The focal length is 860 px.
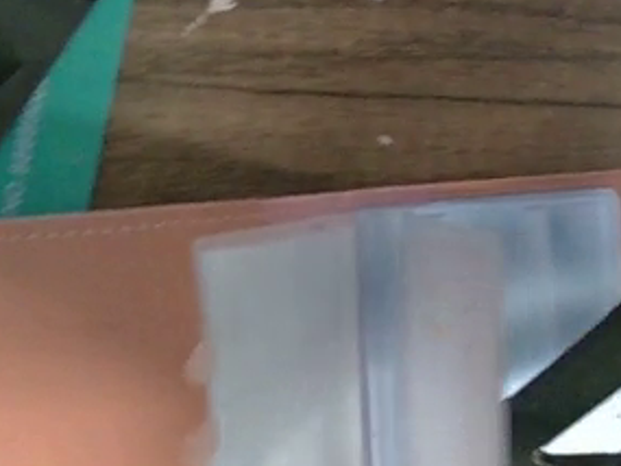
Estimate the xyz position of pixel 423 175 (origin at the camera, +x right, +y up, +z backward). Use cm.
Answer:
(2.5, 1.3, -19.0)

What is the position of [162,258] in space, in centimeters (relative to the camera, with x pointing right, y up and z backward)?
(-2.7, -0.5, -16.5)

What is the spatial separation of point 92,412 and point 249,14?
0.082 metres

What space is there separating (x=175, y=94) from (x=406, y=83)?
0.049 m

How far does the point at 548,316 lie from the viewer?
0.630 feet

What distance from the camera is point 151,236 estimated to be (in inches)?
6.48

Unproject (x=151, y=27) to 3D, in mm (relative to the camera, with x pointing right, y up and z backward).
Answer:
(-28, 37, -170)

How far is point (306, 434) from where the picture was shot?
0.169 m

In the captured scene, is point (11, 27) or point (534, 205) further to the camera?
point (534, 205)

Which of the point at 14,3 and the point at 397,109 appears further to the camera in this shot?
the point at 397,109

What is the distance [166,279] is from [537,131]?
93 millimetres

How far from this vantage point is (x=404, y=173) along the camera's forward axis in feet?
0.617

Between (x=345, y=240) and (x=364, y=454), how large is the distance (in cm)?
4.4

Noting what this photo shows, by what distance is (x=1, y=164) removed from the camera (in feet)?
0.529

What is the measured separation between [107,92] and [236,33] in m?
0.027

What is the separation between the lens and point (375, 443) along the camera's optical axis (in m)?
0.176

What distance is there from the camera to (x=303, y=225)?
0.562ft

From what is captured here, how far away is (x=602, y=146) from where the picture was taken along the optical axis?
206 millimetres

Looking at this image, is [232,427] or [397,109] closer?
[232,427]

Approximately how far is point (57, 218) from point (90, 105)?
22 mm

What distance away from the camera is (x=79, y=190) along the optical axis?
0.165 metres
